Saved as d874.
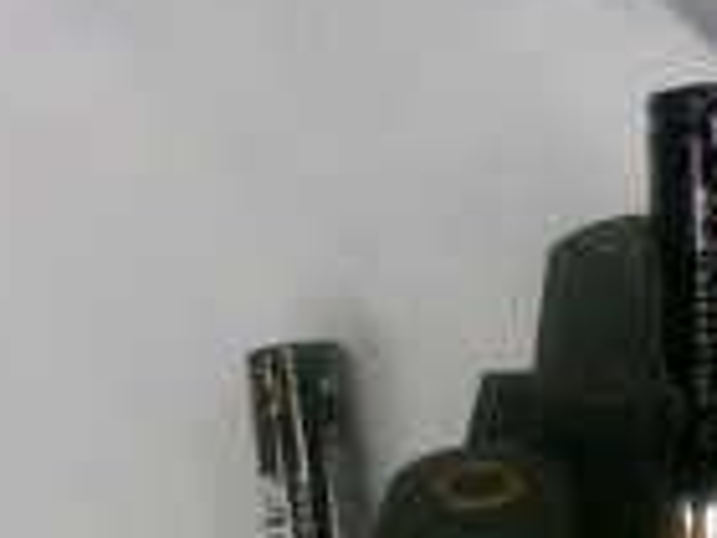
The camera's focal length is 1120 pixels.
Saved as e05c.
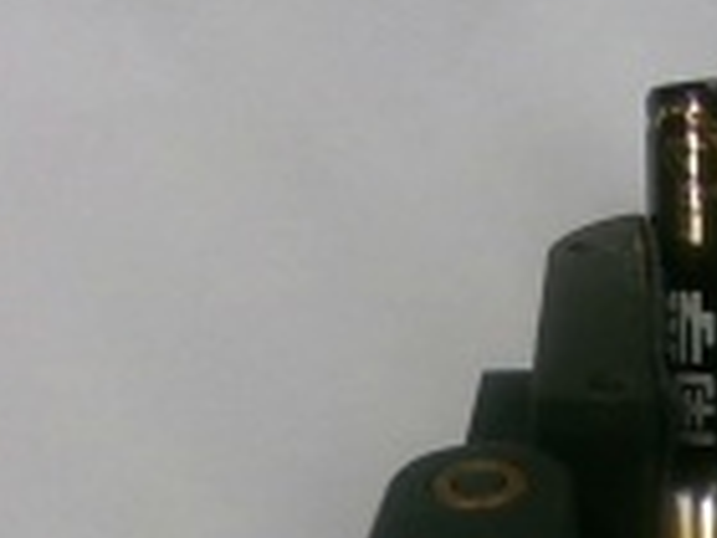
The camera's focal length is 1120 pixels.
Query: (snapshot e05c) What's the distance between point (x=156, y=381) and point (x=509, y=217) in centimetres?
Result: Estimated: 6.1 centimetres.
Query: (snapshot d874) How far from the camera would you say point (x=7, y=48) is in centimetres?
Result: It's roughly 21.0 centimetres from the lens.
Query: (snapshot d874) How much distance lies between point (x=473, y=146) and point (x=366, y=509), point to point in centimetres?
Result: About 5.6 centimetres.
